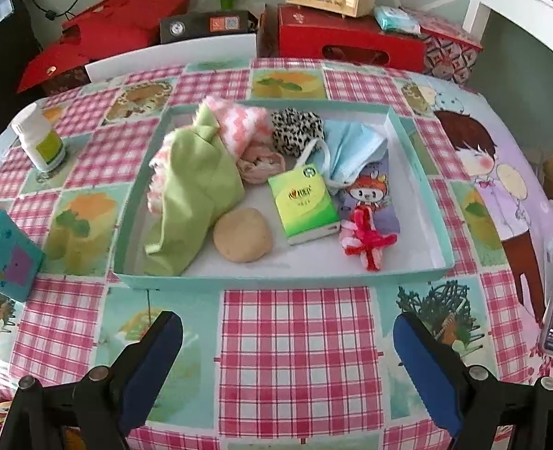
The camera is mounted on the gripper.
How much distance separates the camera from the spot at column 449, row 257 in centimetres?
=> 21.3 centimeters
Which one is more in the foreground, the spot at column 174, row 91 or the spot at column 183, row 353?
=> The spot at column 183, row 353
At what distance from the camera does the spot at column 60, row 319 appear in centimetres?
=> 21.0 centimeters
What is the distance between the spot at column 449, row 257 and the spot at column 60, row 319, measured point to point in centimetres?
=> 37.4 centimeters
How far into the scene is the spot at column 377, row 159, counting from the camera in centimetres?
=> 27.1 centimeters
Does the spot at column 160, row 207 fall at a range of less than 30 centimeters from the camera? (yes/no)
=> Yes
